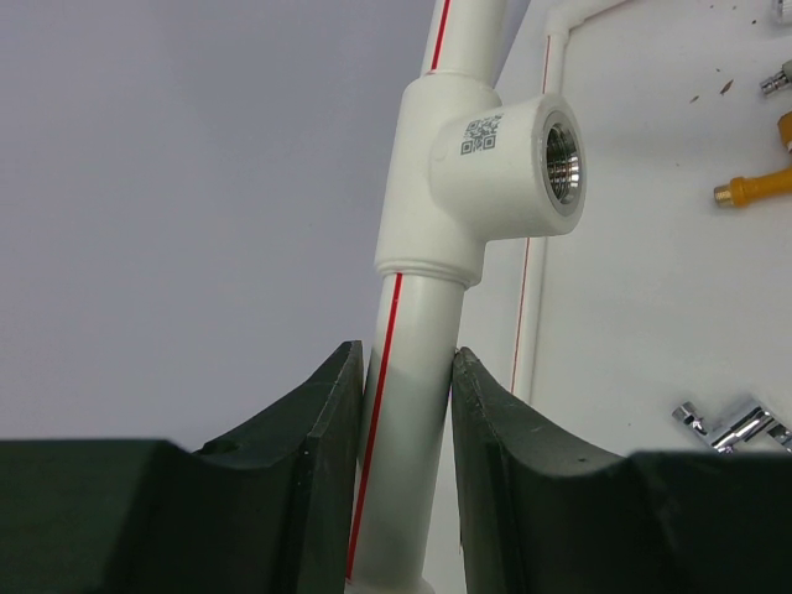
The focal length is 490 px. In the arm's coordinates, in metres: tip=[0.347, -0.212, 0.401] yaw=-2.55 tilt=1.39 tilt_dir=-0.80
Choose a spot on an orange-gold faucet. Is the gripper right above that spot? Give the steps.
Orange-gold faucet: pixel (744, 191)
Spot straight below the gripper: (737, 460)
Gap right in the picture: about 0.068 m
Gap up in the picture: about 0.217 m
Picture right, in the arm's axes = (cos(yaw), sin(yaw)) = (cos(-2.55), sin(-2.55)) = (-0.830, -0.558)
Picture up, in the arm's axes = (-sin(yaw), cos(yaw)) = (0.558, -0.830)
Move = gap right * picture right + gap up * picture up = 0.068 * (-0.830, -0.558) + 0.217 * (0.558, -0.830) = (0.065, -0.218) m
New position = tip + move = (0.347, -0.212) + (0.065, -0.218) = (0.412, -0.430) m
Length of the move = sqrt(0.065^2 + (-0.218)^2) = 0.227 m
Lined up (within 0.02 m)? 0.227 >= 0.02, so no
